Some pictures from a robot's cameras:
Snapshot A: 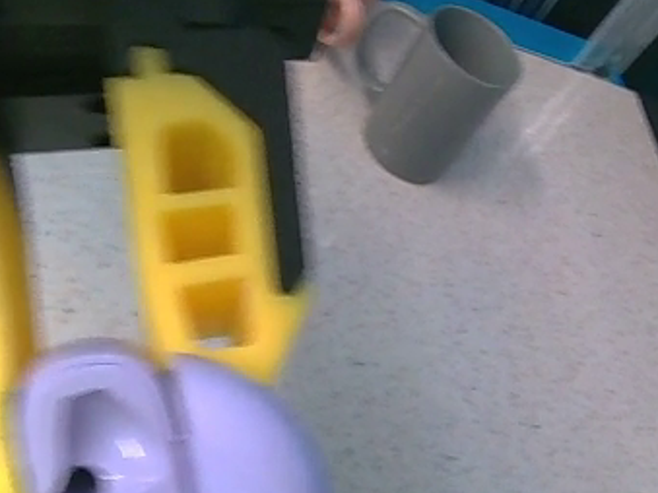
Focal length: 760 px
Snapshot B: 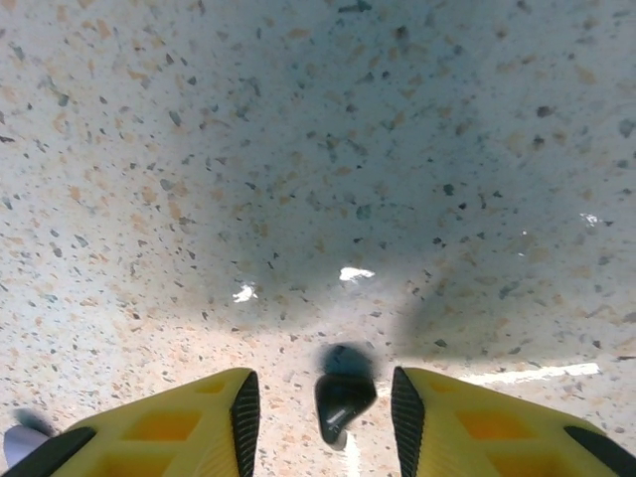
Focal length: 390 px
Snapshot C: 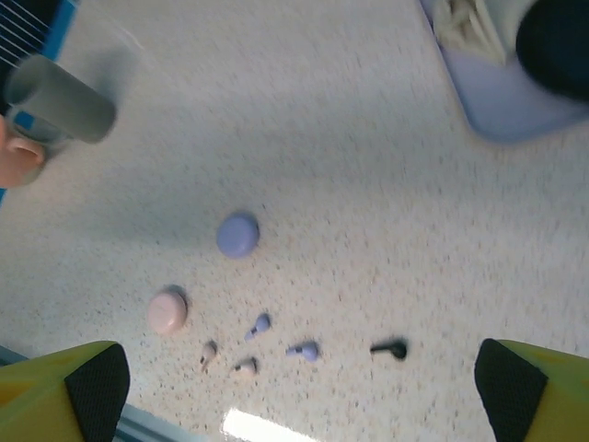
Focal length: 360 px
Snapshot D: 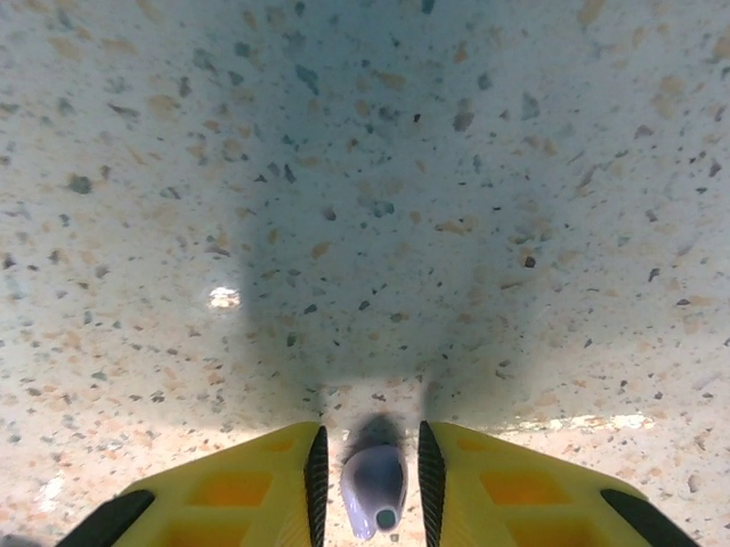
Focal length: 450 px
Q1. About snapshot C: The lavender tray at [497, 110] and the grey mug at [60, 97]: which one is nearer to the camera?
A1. The lavender tray

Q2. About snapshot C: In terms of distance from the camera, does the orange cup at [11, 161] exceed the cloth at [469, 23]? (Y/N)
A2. Y

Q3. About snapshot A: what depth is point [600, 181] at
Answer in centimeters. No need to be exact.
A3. About 74 centimeters

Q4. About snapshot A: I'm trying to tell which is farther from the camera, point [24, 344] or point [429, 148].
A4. Point [429, 148]

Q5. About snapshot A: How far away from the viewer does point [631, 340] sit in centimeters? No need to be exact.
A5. About 62 centimeters

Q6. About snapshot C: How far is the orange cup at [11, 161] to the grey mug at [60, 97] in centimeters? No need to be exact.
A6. About 16 centimeters

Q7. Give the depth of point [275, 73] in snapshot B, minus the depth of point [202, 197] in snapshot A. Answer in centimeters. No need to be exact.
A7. -4 centimeters

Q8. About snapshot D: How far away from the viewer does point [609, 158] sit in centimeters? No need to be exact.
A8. About 7 centimeters

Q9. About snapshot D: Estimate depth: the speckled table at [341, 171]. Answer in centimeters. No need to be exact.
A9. About 7 centimeters

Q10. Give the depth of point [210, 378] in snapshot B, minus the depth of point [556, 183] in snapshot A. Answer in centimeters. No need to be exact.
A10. -63 centimeters

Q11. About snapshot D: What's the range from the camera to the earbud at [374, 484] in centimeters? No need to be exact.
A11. About 9 centimeters

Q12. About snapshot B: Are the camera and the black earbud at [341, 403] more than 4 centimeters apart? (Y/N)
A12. Y

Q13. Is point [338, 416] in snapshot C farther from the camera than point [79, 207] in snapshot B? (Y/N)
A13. Y

